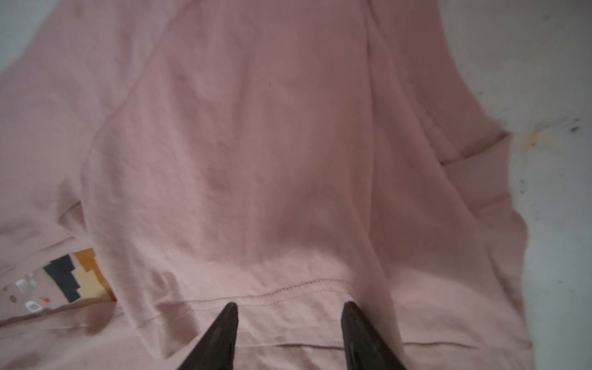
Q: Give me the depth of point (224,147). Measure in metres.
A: 0.111 metres
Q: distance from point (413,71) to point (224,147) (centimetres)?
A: 9.9 centimetres
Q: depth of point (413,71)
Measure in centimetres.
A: 9.8 centimetres
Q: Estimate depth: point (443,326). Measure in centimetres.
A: 11.8 centimetres
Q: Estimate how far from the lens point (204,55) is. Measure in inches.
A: 4.1 inches
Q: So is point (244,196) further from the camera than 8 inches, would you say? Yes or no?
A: No
